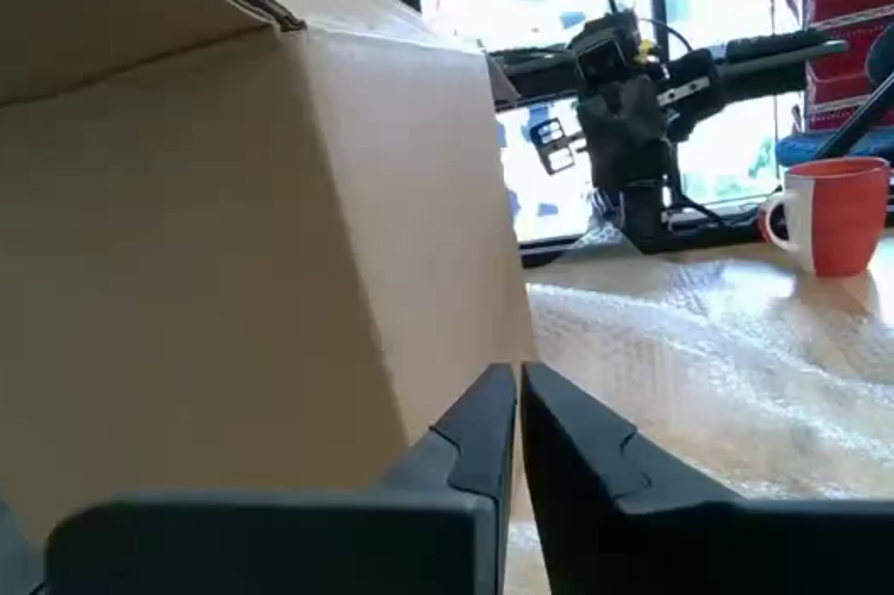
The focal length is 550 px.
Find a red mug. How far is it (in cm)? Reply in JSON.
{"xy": [833, 197], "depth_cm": 50.1}
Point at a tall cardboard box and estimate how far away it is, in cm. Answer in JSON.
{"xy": [223, 299], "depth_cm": 19.9}
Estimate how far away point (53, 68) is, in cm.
16.9
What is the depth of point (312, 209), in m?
0.182
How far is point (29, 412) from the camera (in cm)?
23.7
